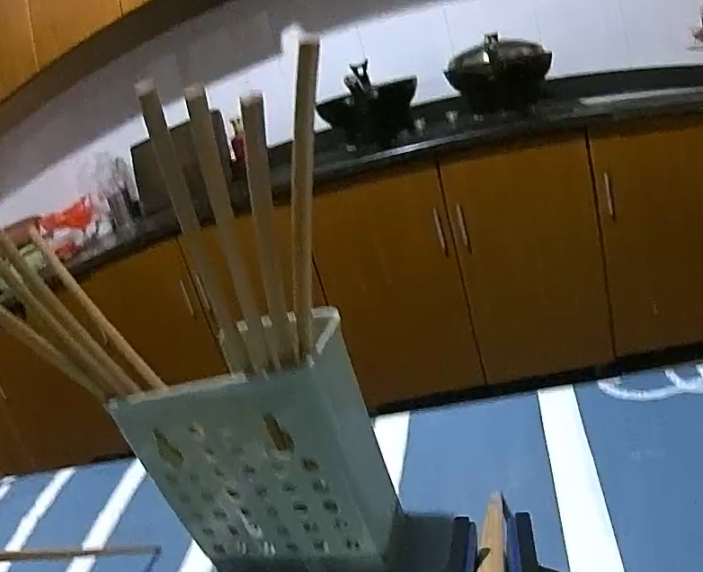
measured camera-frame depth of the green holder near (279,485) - 27.1 cm.
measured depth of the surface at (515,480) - 32.8 cm.
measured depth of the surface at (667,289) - 134.9 cm.
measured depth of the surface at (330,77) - 191.3 cm.
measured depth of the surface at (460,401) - 162.2 cm.
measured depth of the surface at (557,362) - 150.4 cm.
